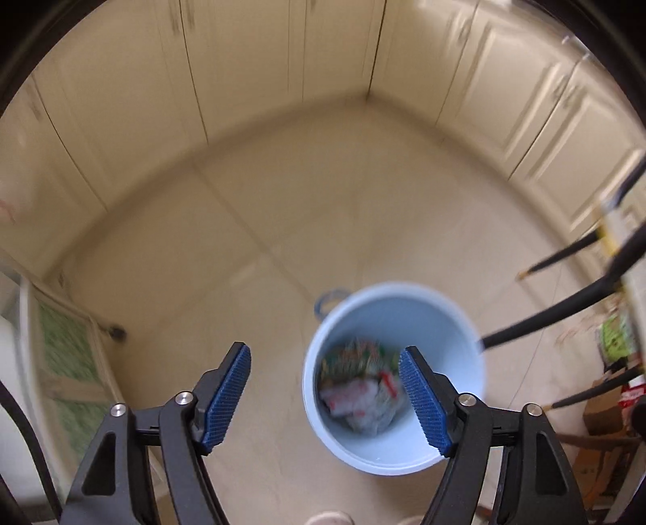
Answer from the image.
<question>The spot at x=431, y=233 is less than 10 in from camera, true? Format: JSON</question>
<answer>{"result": false}</answer>
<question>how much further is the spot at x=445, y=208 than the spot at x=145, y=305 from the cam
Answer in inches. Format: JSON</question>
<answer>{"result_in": 5.7}</answer>
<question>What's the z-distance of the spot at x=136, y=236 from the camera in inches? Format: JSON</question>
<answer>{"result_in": 14.9}</answer>
